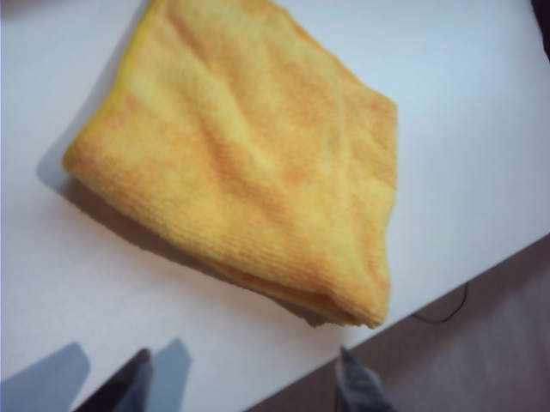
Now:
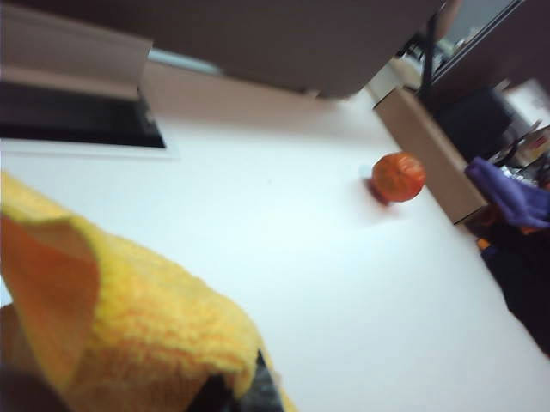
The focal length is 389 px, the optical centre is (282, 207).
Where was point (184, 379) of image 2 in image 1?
moved
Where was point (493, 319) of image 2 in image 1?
[529, 51]
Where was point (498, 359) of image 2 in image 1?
[526, 72]
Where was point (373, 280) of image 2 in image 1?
out of view
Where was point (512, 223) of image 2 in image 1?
out of view
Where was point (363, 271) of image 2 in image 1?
out of view
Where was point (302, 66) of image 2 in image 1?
out of view
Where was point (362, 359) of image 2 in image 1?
out of view
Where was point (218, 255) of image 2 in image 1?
out of view
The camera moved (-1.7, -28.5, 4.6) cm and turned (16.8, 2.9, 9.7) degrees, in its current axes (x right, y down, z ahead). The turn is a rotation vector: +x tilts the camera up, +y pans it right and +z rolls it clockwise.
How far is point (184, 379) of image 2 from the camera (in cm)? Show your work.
Same point in image 1: it moved, so can't triangulate
Estimated depth ≈ 7.9 cm
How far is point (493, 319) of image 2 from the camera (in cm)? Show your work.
Same point in image 1: (529, 51)
Lens distortion: small
With the camera's turn undone = (529, 51) rotated by (-16.8, -2.9, -9.7) degrees = (467, 142)
Disparity in y = 142 − 319 = -177 px
Pixels from centre = 142 − 207 = -65 px
Depth = (focal length × move down − pixels from centre × move ahead) ÷ disparity = (389 × (-28.5) − (-65) × 4.6) ÷ (-177) = (-11086.5 − (-299)) ÷ (-177) = -10787.5 ÷ (-177) = 60.9 cm
